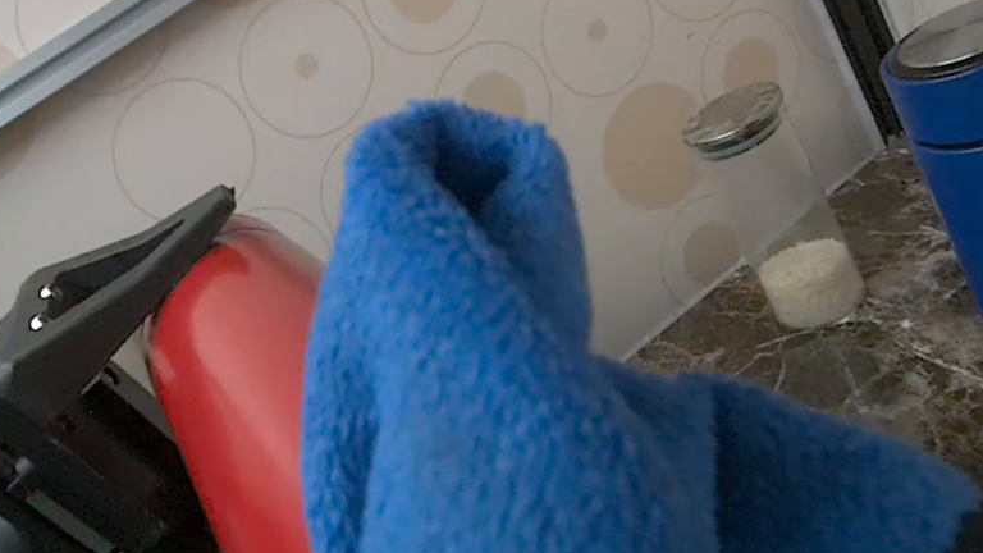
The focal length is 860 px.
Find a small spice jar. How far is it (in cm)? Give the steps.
Pixel: (777, 213)
Opposite edges: (733, 227), (820, 190)
Apparent size = sqrt((820 - 733)**2 + (227 - 190)**2) = 95 px
Real size ~ 6.0 cm
Depth = focal length * real size / apparent size = 860 * 6.0 / 95 = 54.3 cm
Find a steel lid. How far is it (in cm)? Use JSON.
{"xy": [734, 122], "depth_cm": 56.6}
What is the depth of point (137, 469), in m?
0.26
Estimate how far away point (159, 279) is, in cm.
25.3
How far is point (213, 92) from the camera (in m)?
0.65
